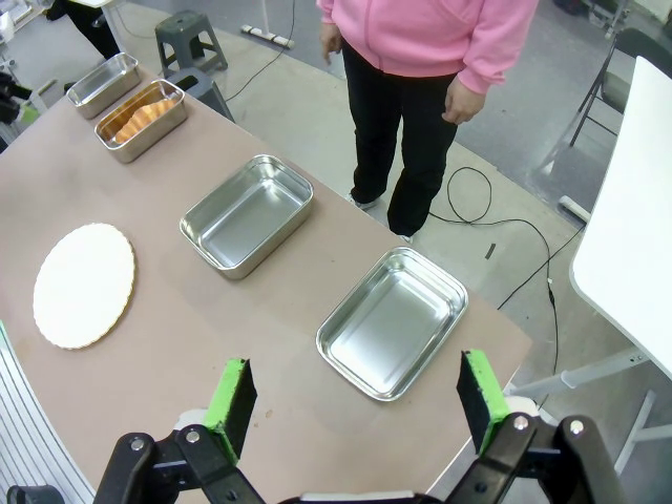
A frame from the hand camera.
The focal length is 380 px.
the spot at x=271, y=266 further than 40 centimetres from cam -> yes
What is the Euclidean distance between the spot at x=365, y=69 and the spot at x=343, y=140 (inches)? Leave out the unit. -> 38.3
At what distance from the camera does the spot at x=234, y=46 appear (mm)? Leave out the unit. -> 2324
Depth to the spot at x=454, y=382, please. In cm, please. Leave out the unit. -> 47.1
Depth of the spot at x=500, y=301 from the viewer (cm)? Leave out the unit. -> 145.3
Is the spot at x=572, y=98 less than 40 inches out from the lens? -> no
